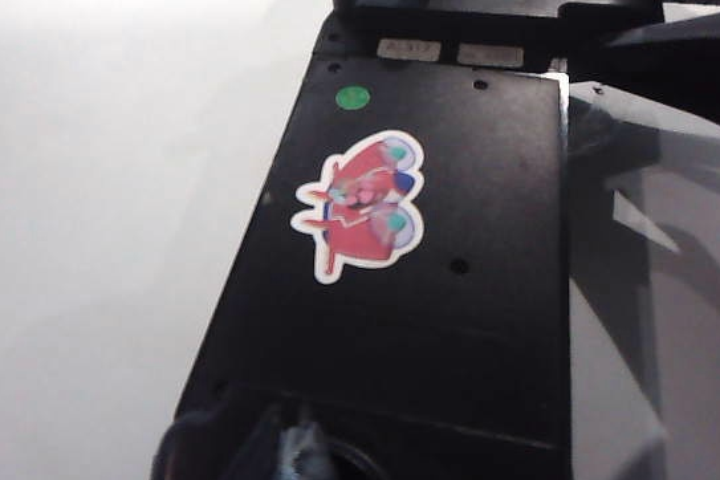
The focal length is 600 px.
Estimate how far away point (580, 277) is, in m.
0.185
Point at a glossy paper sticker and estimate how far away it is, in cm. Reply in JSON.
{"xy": [365, 222], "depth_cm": 15.4}
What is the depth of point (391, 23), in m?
0.197
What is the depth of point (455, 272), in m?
0.145
